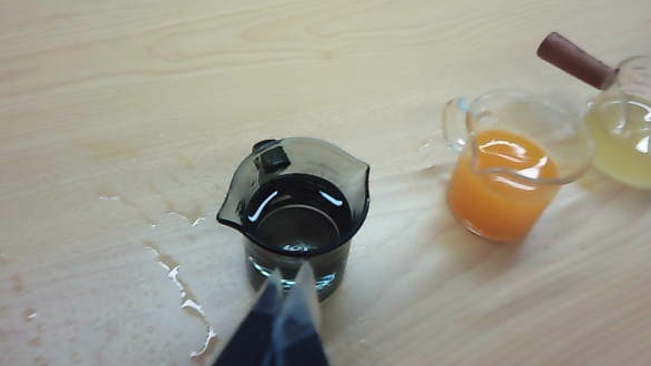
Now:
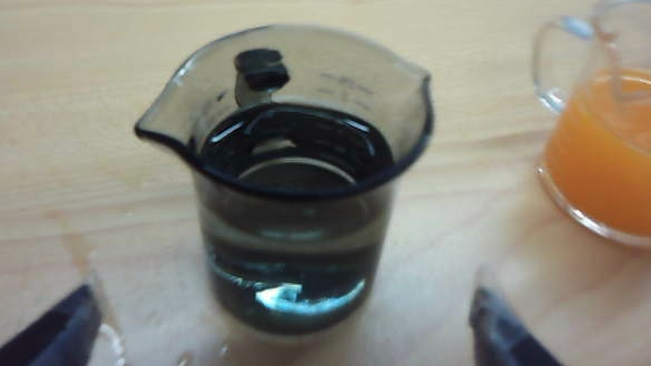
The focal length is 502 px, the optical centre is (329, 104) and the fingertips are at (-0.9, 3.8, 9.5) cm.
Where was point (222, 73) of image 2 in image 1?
[253, 172]
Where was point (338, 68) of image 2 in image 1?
[318, 159]
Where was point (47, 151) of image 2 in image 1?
[133, 201]
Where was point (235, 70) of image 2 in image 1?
[260, 164]
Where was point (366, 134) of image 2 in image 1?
[336, 195]
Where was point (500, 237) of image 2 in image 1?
[419, 239]
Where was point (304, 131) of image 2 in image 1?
[299, 191]
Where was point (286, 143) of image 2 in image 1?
[289, 198]
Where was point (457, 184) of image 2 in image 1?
[395, 205]
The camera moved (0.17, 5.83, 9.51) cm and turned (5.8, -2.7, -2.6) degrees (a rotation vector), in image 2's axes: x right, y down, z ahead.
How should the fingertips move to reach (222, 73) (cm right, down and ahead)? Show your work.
In image 1: (253, 172)
Lens distortion: small
Corrected for the turn = (253, 172) rotated by (-5.8, 2.7, 2.6) degrees = (272, 221)
Disparity in y = 221 − 73 = 148 px
Pixels from centre = 221 − 104 = 117 px
Depth = (focal length × move down − pixels from centre × move ahead) ÷ disparity = (502 × 5.83 − 117 × 9.51) ÷ 148 = (2926.66 − 1112.67) ÷ 148 = 1813.99 ÷ 148 = 12.3 cm
Right of the camera = (x − centre x) × depth ÷ focal length = (222 − 329) × 12.3 ÷ 502 = -2.6 cm
Down from the camera = (y − centre y) × depth ÷ focal length = (73 − 104) × 12.3 ÷ 502 = -0.8 cm
From the fingertips = (right, down, depth) − fingertips = (-2.6, -0.8, 12.3) − (-0.9, 3.8, 9.5) = (-1.7, -4.6, 2.8) cm
Is that point where the fingertips would close? no
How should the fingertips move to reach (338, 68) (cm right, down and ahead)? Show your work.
In image 1: (318, 159)
Lens distortion: small
Corrected for the turn = (318, 159) rotated by (-5.8, 2.7, 2.6) degrees = (338, 211)
Disparity in y = 211 − 68 = 143 px
Pixels from centre = 211 − 104 = 107 px
Depth = (focal length × move down − pixels from centre × move ahead) ÷ disparity = (502 × 5.83 − 107 × 9.51) ÷ 143 = (2926.66 − 1017.57) ÷ 143 = 1909.09 ÷ 143 = 13.4 cm
Right of the camera = (x − centre x) × depth ÷ focal length = (338 − 329) × 13.4 ÷ 502 = 0.2 cm
Down from the camera = (y − centre y) × depth ÷ focal length = (68 − 104) × 13.4 ÷ 502 = -1.0 cm
From the fingertips = (right, down, depth) − fingertips = (0.2, -1.0, 13.4) − (-0.9, 3.8, 9.5) = (1.1, -4.8, 3.9) cm
Is that point where the fingertips would close? no
